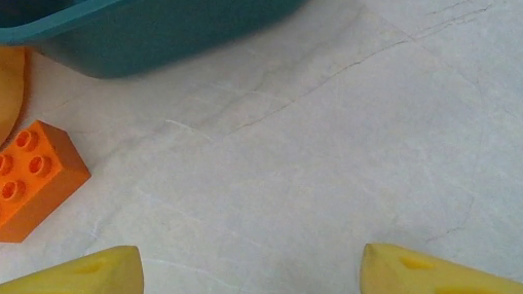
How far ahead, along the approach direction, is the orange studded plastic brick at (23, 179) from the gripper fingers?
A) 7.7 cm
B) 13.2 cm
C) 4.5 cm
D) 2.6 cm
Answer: A
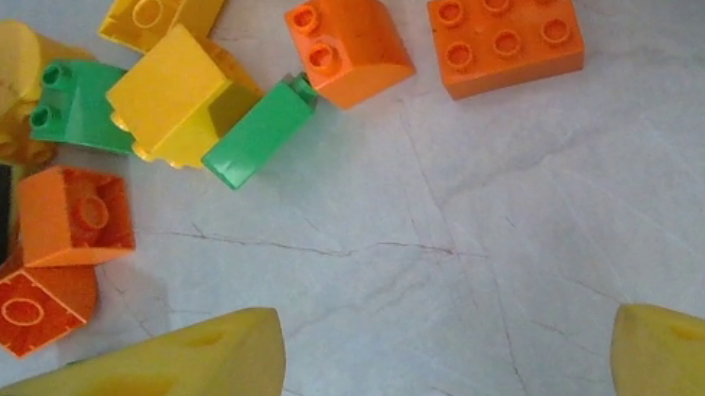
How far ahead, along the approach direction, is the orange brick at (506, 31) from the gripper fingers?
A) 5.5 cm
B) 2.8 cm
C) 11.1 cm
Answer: C
